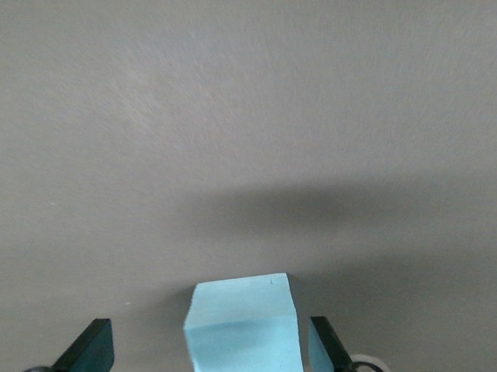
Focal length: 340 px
**Point to a blue block.**
(245, 348)

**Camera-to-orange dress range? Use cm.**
I'd need a view that shows the orange dress, and this one doesn't.

